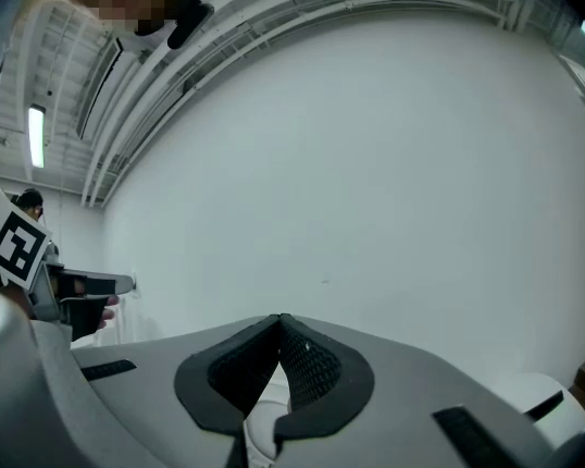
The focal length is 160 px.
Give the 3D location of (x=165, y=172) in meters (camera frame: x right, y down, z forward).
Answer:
(-0.990, -0.495, 1.042)

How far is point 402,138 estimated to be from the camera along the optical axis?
47.8cm

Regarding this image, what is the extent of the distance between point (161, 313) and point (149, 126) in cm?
175.9

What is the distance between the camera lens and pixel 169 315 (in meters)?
0.839

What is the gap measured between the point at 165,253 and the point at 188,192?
0.437 meters

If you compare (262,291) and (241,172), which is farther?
(241,172)

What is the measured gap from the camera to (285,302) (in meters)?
0.567

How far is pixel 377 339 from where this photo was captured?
0.438 m

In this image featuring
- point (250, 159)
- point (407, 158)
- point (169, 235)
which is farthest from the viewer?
point (169, 235)

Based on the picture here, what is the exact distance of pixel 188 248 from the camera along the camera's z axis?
0.808 m

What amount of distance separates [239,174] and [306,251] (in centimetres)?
47.8

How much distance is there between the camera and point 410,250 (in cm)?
44.1

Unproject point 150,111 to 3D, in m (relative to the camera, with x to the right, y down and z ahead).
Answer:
(-1.283, -1.153, 0.994)

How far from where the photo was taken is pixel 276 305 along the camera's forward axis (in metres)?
0.578

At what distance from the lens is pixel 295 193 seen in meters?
0.605

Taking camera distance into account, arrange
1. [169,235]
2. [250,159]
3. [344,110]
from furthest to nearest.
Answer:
[169,235], [250,159], [344,110]

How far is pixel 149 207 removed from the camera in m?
1.079

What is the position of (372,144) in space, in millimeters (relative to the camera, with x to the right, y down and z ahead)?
(286, -316, 518)

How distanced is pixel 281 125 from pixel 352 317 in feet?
2.675

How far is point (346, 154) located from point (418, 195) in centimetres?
27.7

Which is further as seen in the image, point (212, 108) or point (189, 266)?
point (212, 108)

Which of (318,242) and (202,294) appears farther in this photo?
(202,294)

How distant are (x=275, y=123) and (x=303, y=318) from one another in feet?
2.723
